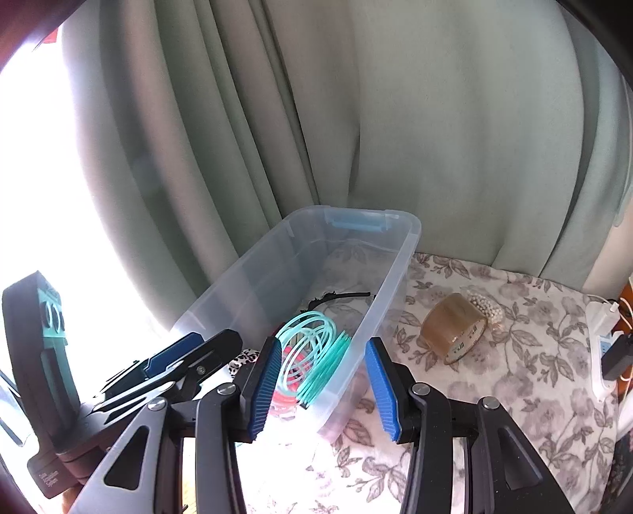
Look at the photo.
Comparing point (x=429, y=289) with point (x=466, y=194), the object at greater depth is point (x=429, y=289).
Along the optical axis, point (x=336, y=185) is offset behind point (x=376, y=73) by 18.9 cm.
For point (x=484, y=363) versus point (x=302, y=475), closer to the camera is point (x=302, y=475).
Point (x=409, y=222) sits 28.5 cm from the camera.
